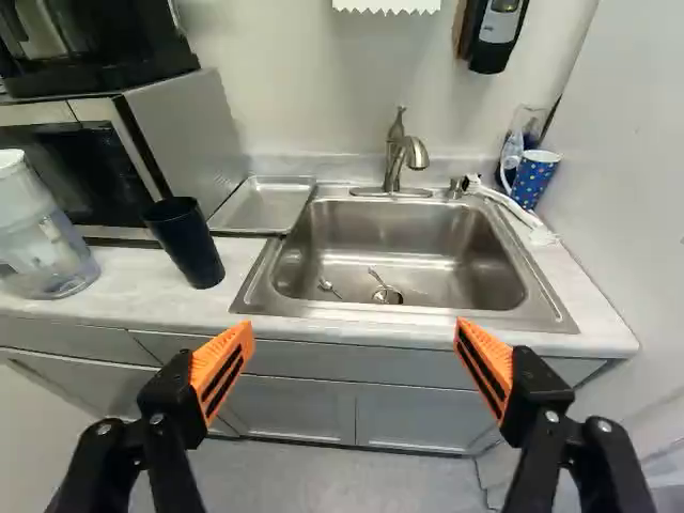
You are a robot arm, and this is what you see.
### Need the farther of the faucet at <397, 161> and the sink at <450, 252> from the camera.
the sink

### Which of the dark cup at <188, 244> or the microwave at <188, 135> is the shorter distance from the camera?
the dark cup

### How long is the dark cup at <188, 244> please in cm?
17.3 centimeters

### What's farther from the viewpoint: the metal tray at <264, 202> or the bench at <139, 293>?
the metal tray

